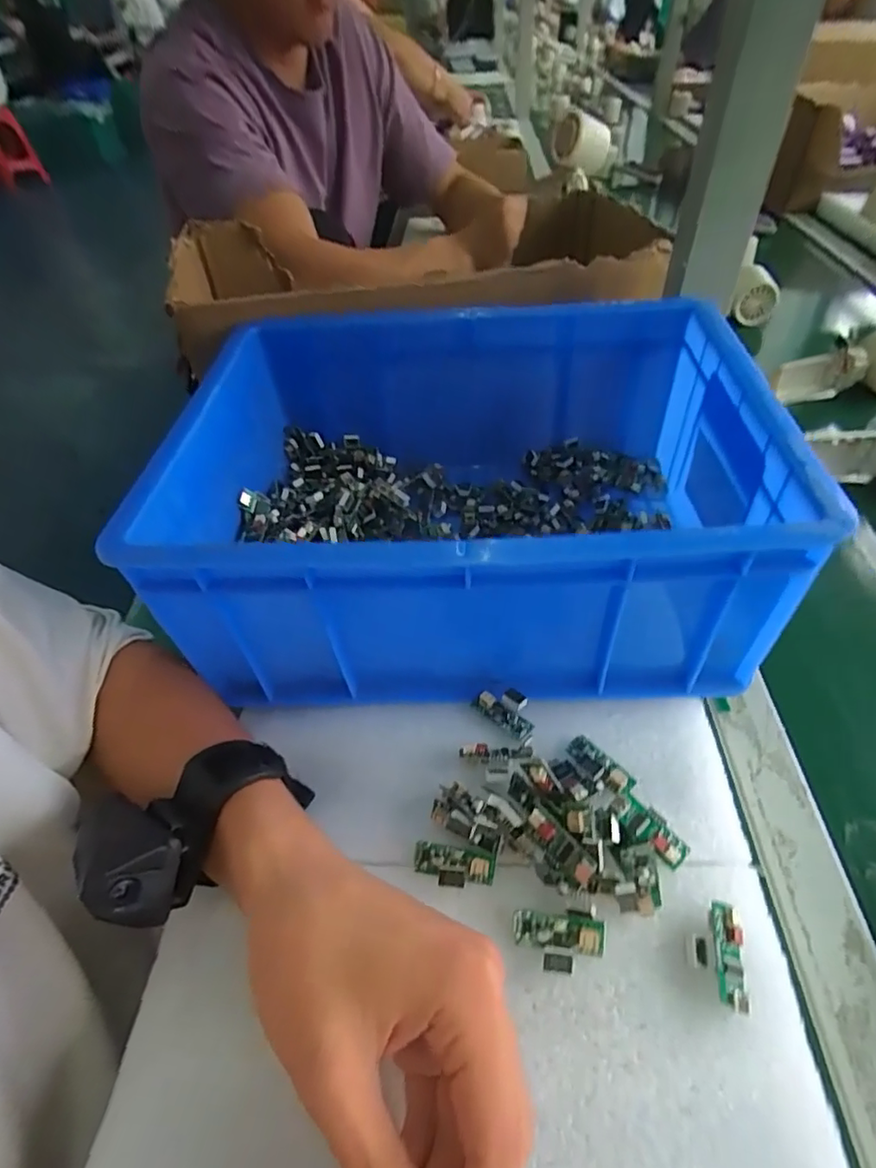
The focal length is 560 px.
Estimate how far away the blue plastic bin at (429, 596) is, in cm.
36.3
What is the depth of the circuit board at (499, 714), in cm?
31.8
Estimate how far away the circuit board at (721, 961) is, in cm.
23.6
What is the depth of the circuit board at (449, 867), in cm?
26.4
